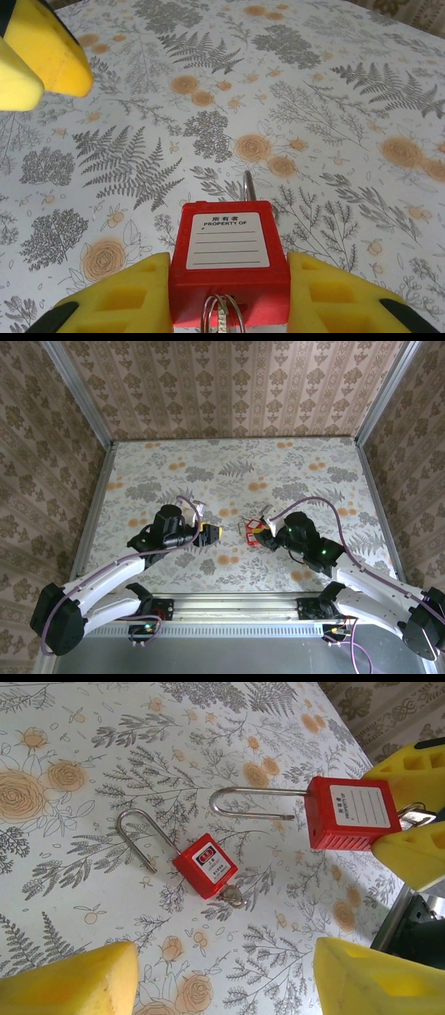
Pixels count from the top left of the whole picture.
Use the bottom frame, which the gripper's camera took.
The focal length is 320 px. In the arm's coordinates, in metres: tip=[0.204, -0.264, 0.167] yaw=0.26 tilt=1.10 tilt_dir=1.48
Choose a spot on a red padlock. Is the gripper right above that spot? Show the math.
Red padlock: at (203, 865)
Where the gripper would land: (94, 993)
Offset right in the picture ≈ 0.066 m
Offset up in the picture ≈ 0.099 m
Picture right, in the arm's axes = (cos(yaw), sin(yaw)) = (cos(0.26), sin(0.26)) = (0.966, 0.257)
Picture up, in the arm's axes = (-sin(yaw), cos(yaw)) = (-0.257, 0.966)
Move = offset right * picture right + offset up * picture up = 0.066 * (0.966, 0.257) + 0.099 * (-0.257, 0.966) = (0.038, 0.113) m
Target = tip + move = (0.204, -0.264) + (0.038, 0.113) = (0.242, -0.151) m
Distance to move = sqrt(0.038^2 + 0.113^2) = 0.119 m
Lined up (within 0.02 m)? 0.119 >= 0.02, so no
